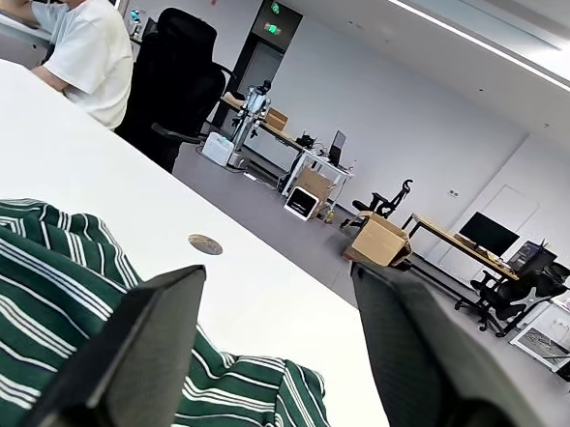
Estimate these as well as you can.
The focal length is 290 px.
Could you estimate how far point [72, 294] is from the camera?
Point [72, 294] sits about 0.201 m away.
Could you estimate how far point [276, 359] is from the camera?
Point [276, 359] sits about 0.266 m away.
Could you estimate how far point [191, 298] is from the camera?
Point [191, 298] sits about 0.089 m away.
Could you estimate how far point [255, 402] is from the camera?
Point [255, 402] sits about 0.215 m away.
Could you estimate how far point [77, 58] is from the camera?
Point [77, 58] sits about 1.000 m away.
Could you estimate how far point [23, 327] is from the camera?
Point [23, 327] sits about 0.181 m away.
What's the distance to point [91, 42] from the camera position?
1.005 m, roughly.
